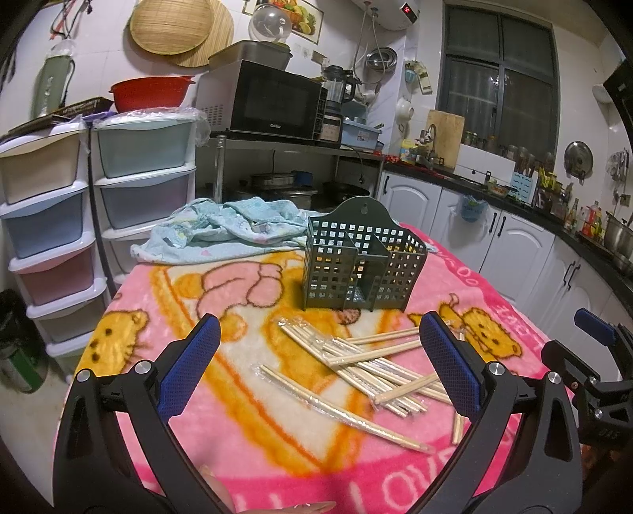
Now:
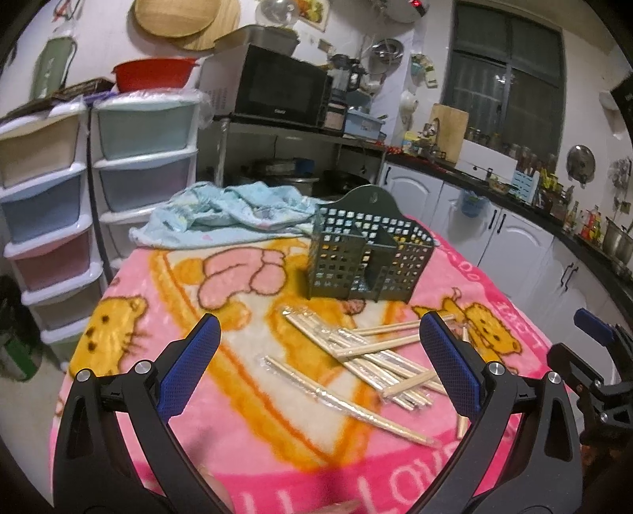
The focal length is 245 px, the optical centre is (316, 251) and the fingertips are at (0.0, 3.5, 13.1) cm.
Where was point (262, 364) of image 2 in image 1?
[257, 373]
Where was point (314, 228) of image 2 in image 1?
[307, 241]
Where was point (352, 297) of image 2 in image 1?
[347, 307]
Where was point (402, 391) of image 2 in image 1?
[395, 398]
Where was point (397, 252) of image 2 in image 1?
[391, 261]
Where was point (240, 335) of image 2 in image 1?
[236, 346]
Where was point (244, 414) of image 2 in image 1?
[238, 421]
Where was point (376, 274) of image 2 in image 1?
[369, 284]
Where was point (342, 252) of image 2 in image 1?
[334, 263]
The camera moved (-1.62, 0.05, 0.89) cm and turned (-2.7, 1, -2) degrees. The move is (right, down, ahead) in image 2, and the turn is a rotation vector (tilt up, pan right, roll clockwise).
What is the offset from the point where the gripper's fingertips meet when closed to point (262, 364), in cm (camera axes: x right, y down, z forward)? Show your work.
In image 1: (257, 373)
Lens distortion: too large to triangulate
Depth ≈ 23.8 cm
Right of the camera ≈ -5.8 cm
Down from the camera ≈ 12.0 cm
From the fingertips = (right, down, depth) - fingertips = (-5.8, 12.0, 23.8) - (0.0, 3.5, 13.1) = (-5.8, 8.5, 10.7) cm
Between the fingers? no
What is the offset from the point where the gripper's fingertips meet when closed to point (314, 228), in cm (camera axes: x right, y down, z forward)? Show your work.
In image 1: (307, 241)
Lens distortion: small
Corrected for the turn = (307, 241) rotated by (2.7, -1, 2) degrees = (303, 229)
Parallax in x = 303 - 314 = -11 px
Pixels from centre = 303 - 316 = -13 px
Depth = (focal length * move right - pixels from centre * move ahead) / parallax = (245 * (-1.62) - (-13) * 0.89) / (-11) = (-396.9 - (-11.57)) / (-11) = -385.33 / (-11) = 35.0 cm
Right of the camera = (x - centre x) * depth / focal length = (314 - 316) * 35.0 / 245 = -0.3 cm
Down from the camera = (y - centre y) * depth / focal length = (228 - 251) * 35.0 / 245 = -3.3 cm
From the fingertips = (right, down, depth) - fingertips = (-0.3, -3.3, 35.0) - (0.0, 3.5, 13.1) = (-0.3, -6.8, 21.9) cm
Between the fingers? no
